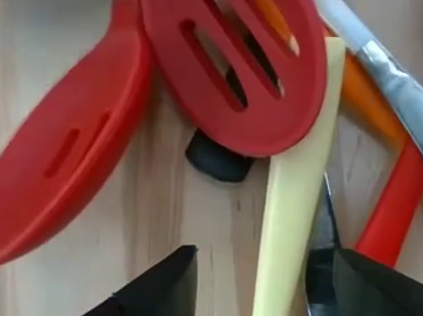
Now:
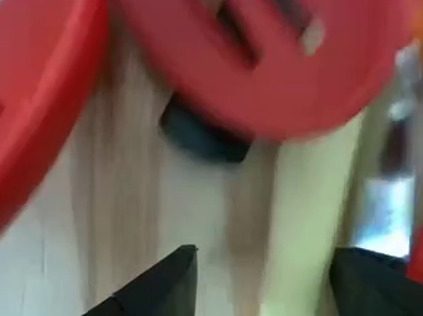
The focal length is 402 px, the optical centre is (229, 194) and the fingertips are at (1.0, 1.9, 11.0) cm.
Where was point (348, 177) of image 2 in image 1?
[319, 185]
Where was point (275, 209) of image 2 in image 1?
[265, 212]
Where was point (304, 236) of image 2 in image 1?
[286, 232]
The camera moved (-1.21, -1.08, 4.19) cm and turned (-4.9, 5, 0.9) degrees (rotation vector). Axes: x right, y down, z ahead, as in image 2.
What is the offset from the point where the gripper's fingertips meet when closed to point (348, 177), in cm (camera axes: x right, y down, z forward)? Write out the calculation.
Same point in image 1: (319, 185)
Lens distortion: small
With the camera's turn undone = (319, 185) rotated by (4.9, -5, -0.9) degrees = (283, 150)
Shift in x = 283 - 348 = -65 px
Pixels from centre = 283 - 229 = 54 px
Depth = (focal length * move right - pixels from centre * move ahead) / shift = (402 * (-1.21) - 54 * 4.19) / (-65) = (-486.42 - 226.26) / (-65) = -712.68 / (-65) = 11.0 cm
Right of the camera = (x - centre x) * depth / focal length = (348 - 229) * 11.0 / 402 = 3.3 cm
Down from the camera = (y - centre y) * depth / focal length = (177 - 194) * 11.0 / 402 = -0.5 cm
Offset = (right, down, depth) - fingertips = (3.3, -0.5, 11.0) - (1.0, 1.9, 11.0) = (2.3, -2.4, 0.0) cm
Between the fingers? no
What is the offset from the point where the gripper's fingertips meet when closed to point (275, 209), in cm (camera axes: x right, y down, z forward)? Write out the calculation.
Same point in image 1: (265, 212)
Lens distortion: small
With the camera's turn undone = (265, 212) rotated by (4.9, -5, -0.9) degrees = (230, 177)
Shift in x = 230 - 275 = -45 px
Pixels from centre = 230 - 229 = 1 px
Depth = (focal length * move right - pixels from centre * move ahead) / shift = (402 * (-1.21) - 1 * 4.19) / (-45) = (-486.42 - 4.19) / (-45) = -490.61 / (-45) = 10.9 cm
Right of the camera = (x - centre x) * depth / focal length = (275 - 229) * 10.9 / 402 = 1.2 cm
Down from the camera = (y - centre y) * depth / focal length = (209 - 194) * 10.9 / 402 = 0.4 cm
Offset = (right, down, depth) - fingertips = (1.2, 0.4, 10.9) - (1.0, 1.9, 11.0) = (0.2, -1.5, -0.1) cm
Between the fingers? maybe
